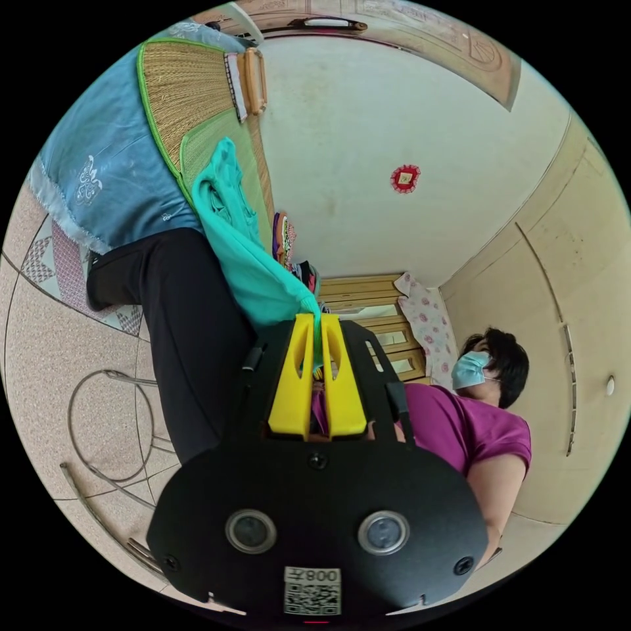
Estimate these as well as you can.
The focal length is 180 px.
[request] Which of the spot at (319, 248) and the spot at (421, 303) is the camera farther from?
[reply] The spot at (421, 303).
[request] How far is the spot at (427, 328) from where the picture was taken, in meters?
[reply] Approx. 2.34m.
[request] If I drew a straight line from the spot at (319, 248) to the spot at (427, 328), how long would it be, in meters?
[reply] Approx. 1.83m.
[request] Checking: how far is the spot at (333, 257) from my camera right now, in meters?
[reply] Approx. 2.32m.
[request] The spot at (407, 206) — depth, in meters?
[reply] Approx. 1.58m.
